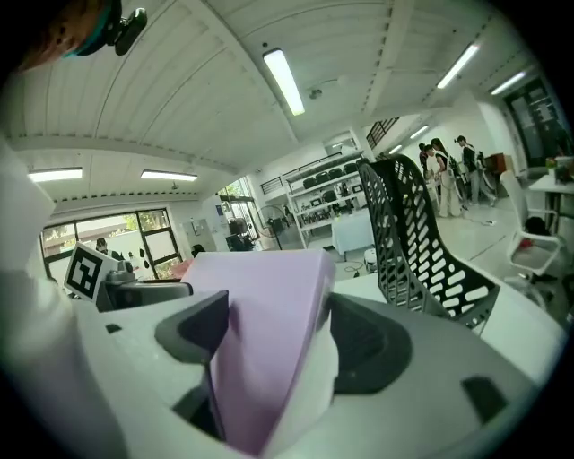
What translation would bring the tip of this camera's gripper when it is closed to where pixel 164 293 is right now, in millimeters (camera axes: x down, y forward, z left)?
(23, 16, 129)

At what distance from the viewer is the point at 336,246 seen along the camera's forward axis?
206.5 cm

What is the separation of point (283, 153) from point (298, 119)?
1006 mm

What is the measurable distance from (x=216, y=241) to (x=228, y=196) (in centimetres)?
184.7

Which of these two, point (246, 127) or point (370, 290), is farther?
point (246, 127)

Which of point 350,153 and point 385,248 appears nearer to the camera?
point 385,248

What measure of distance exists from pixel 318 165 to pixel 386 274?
2.857 meters

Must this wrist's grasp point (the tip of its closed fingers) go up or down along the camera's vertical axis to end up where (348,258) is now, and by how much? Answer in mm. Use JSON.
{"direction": "down", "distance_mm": 459}

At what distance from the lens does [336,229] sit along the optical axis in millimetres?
2032

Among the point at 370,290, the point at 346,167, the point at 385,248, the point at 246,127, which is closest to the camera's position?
the point at 385,248

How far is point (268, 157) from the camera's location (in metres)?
3.406

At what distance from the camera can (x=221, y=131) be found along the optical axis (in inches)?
79.39

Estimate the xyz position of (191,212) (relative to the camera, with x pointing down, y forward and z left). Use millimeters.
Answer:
(-549, 4078, 2939)

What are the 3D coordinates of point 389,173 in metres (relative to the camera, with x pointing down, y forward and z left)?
(-0.128, 0.247, -0.253)

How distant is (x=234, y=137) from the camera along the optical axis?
2.342m

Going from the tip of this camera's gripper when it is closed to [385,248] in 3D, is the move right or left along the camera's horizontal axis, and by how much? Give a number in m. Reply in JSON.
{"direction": "right", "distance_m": 0.218}

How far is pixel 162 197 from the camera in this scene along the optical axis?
3162mm

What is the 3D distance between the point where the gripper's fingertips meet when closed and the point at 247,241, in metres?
5.455

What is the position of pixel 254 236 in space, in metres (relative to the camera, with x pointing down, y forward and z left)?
(0.302, 5.765, 1.074)

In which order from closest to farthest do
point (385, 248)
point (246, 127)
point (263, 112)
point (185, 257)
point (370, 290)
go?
point (385, 248) → point (370, 290) → point (263, 112) → point (246, 127) → point (185, 257)

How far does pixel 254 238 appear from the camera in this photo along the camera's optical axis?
575.1cm

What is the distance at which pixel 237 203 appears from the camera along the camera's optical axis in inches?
213.60

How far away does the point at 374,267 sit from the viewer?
1436mm

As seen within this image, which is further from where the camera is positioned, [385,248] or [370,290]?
[370,290]

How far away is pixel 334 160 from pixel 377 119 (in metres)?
1.723

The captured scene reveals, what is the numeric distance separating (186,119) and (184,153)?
0.896 metres

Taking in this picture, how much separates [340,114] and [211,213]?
5.089 meters
